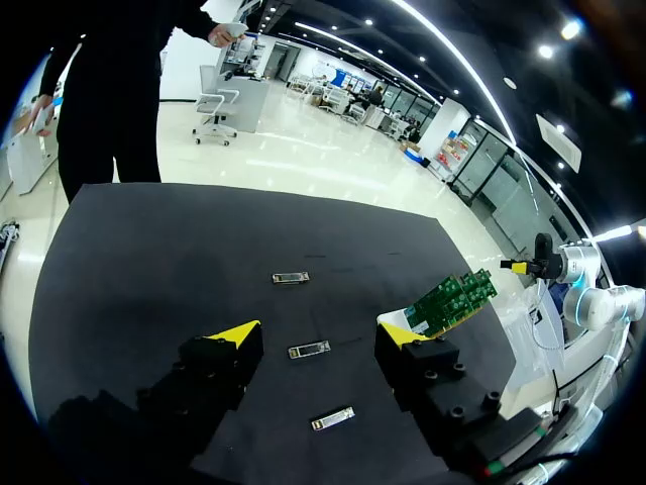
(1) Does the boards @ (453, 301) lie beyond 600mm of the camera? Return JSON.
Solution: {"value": false}
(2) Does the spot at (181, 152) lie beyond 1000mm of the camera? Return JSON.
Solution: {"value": true}
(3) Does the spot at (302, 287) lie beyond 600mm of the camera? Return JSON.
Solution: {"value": false}
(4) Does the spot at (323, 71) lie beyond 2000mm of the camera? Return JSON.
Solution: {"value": true}
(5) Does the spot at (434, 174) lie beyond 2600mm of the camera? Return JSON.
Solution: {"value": true}
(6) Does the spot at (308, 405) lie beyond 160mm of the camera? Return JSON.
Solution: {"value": true}
